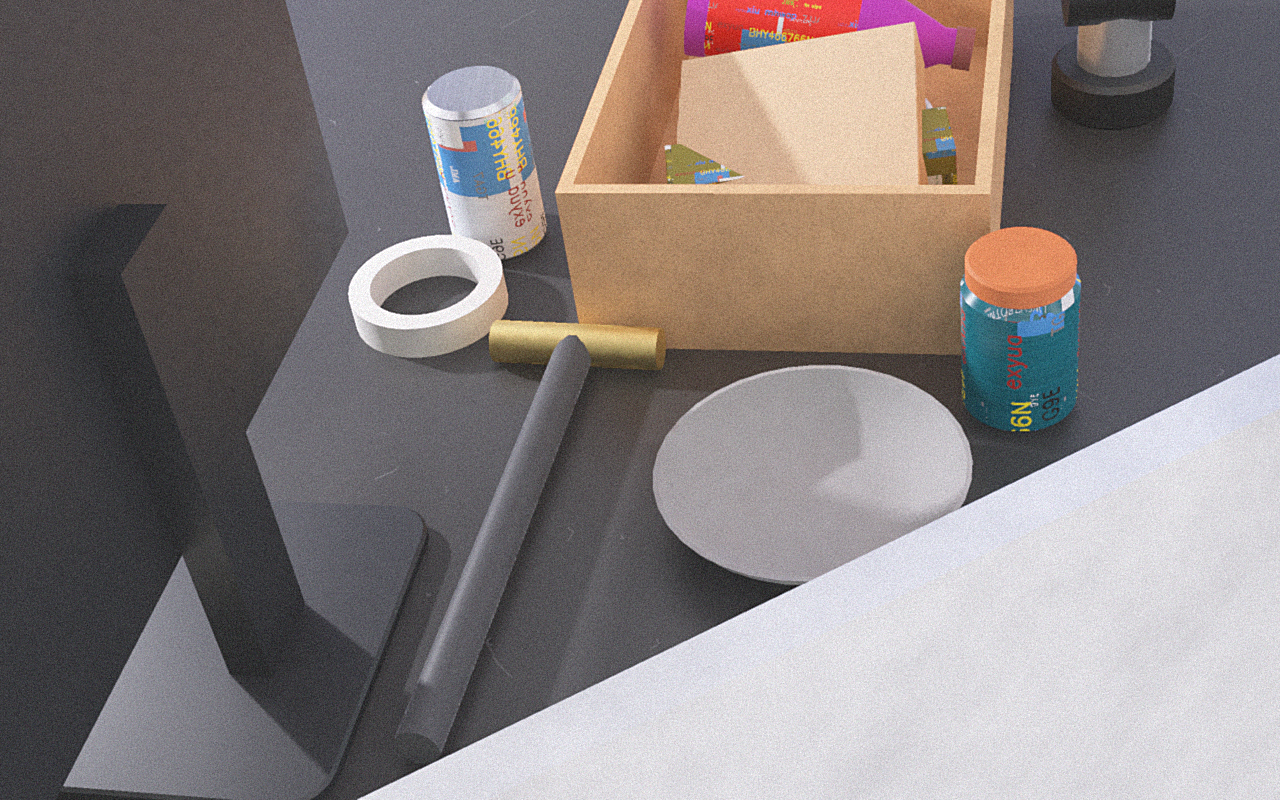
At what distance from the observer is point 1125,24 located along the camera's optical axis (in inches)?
50.20

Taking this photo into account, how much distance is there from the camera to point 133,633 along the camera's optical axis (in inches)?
35.28

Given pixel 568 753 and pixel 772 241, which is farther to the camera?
pixel 772 241

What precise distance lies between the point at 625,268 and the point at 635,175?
159mm

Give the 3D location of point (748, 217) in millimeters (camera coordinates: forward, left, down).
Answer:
(1106, -65, -109)

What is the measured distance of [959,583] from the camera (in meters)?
0.55

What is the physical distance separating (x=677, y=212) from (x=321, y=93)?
0.49 meters

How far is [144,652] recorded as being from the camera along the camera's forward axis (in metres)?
1.02

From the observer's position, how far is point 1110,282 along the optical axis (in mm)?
1181

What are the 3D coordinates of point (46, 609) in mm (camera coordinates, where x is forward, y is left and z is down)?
(818, 263, 93)

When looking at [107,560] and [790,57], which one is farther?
[790,57]

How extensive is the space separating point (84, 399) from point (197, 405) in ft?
0.22

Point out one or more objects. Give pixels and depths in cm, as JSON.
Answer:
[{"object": "jar", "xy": [1020, 329], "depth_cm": 102.7}, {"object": "hammer", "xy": [513, 505], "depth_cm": 105.3}]

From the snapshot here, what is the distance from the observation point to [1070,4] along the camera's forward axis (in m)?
1.26

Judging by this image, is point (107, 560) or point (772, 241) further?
point (772, 241)

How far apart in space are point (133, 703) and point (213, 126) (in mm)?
311

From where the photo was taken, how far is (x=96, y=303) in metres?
0.84

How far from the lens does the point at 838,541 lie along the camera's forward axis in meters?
1.03
